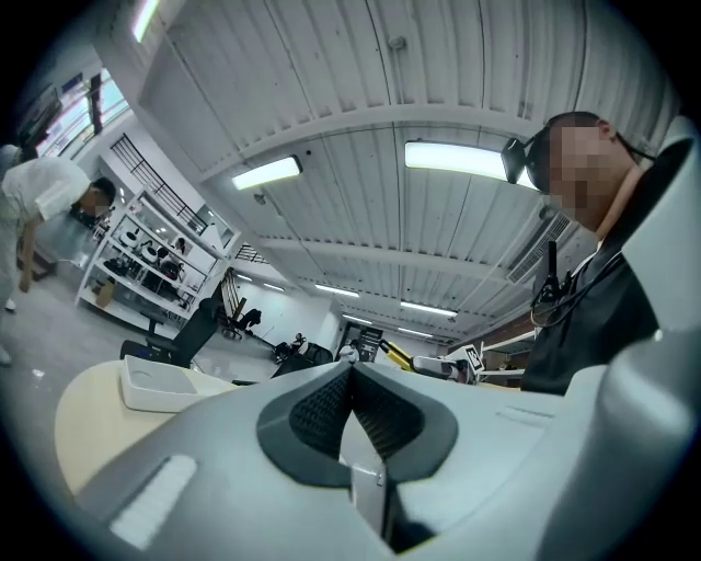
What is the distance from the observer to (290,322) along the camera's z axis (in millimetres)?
5640

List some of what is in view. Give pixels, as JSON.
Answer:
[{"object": "box", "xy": [159, 387]}, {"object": "knife", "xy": [397, 356]}]

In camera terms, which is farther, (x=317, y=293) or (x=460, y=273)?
(x=317, y=293)

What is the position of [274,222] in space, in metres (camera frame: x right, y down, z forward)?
(-1.577, -1.201, 3.142)

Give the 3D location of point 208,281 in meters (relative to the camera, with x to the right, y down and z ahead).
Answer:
(-2.959, 0.001, 2.833)

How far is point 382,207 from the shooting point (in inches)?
80.06

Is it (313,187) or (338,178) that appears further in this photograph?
(313,187)

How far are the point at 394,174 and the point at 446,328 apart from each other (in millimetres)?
5469

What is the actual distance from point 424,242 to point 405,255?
15.25 inches

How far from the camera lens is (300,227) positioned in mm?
3010

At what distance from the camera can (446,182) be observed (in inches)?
55.90

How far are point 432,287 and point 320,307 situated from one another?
370.5 cm

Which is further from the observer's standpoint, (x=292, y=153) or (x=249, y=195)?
(x=249, y=195)

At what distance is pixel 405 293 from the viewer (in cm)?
399.8

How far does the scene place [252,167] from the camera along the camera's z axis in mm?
1934

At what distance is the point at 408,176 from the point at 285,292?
18.818ft

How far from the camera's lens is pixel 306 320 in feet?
18.254

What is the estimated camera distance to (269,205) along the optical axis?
266.8cm
